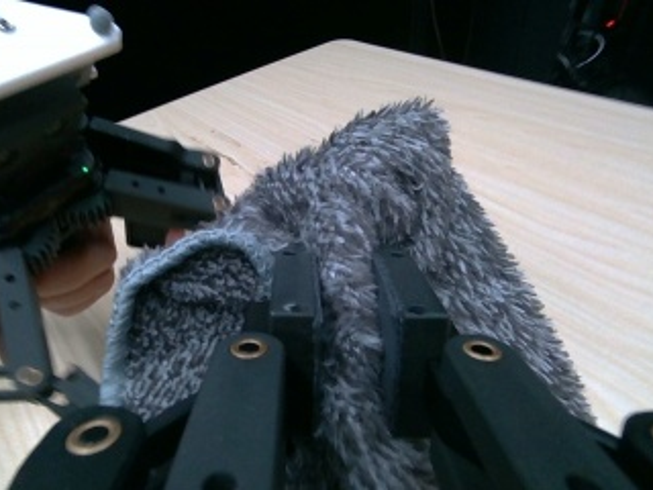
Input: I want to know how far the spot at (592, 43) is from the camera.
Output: 64.4 in
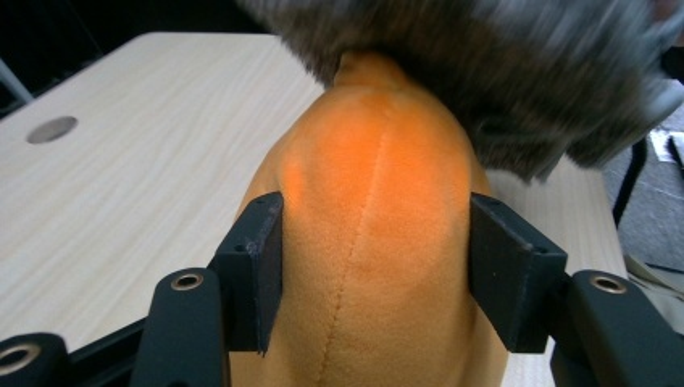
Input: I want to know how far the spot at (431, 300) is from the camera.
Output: 3.3 in
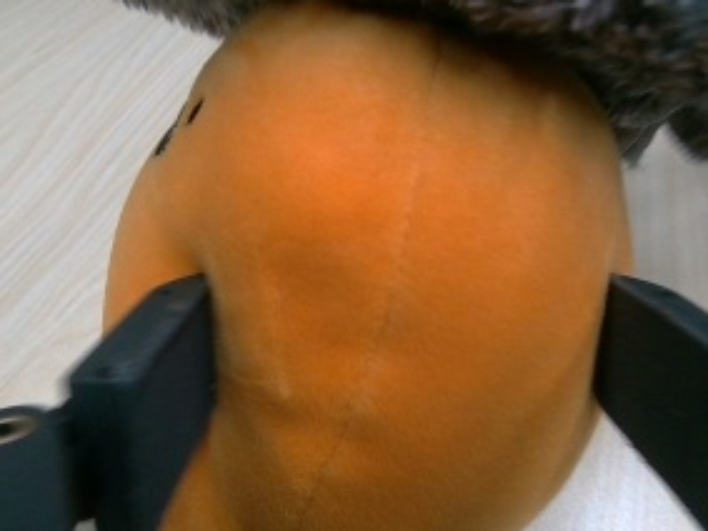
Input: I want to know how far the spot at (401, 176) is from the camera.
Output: 2.8 in
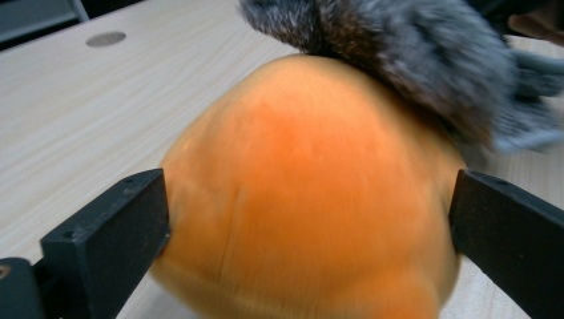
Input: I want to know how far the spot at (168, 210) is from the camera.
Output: 3.4 in
